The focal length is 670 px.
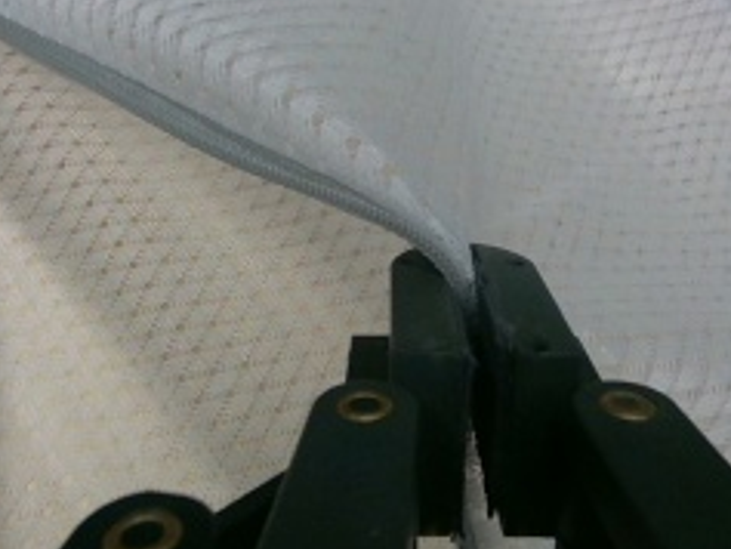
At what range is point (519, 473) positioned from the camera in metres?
0.076

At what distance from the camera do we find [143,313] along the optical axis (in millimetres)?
166

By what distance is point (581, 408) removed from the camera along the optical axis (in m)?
0.070

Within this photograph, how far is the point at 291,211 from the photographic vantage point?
0.571 ft

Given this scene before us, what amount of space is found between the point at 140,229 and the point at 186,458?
0.057 m

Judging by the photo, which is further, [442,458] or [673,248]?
[673,248]

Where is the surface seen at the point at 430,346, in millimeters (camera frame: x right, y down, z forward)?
(8, 8, 79)

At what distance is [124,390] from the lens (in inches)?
6.33

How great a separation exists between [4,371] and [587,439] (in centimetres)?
14.2

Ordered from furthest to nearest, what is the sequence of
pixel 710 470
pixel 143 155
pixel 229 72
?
pixel 143 155 → pixel 229 72 → pixel 710 470

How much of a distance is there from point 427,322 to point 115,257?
0.359ft

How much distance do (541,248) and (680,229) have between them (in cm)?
4.9

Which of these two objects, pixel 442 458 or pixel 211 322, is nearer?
pixel 442 458

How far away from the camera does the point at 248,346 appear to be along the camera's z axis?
166 mm

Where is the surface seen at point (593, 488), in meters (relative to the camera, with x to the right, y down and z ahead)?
(0.022, 0.021, 0.065)

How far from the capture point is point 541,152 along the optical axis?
0.676 ft

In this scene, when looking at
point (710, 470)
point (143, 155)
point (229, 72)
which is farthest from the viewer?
point (143, 155)

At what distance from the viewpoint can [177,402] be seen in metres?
0.161

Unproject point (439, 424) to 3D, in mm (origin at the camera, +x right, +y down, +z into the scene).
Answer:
(9, 17, 78)

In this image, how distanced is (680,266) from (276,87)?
13.8 centimetres

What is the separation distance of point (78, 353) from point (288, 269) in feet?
0.174

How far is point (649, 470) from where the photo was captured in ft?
0.199
